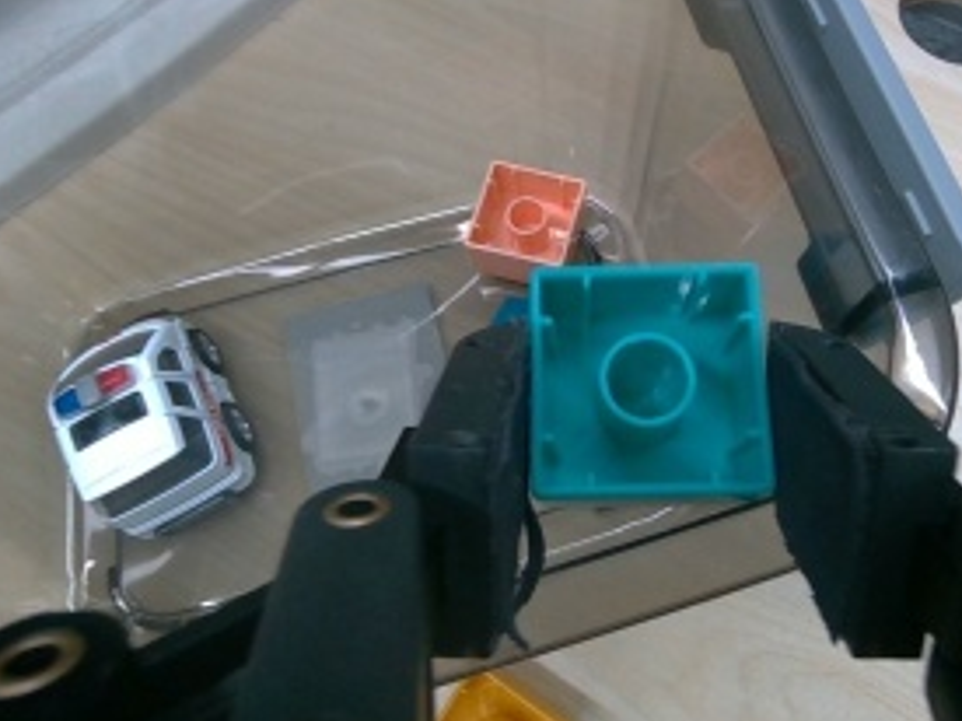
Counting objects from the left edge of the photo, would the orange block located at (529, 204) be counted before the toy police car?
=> No.
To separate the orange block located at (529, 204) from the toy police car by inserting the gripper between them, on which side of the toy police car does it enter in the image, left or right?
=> Right.
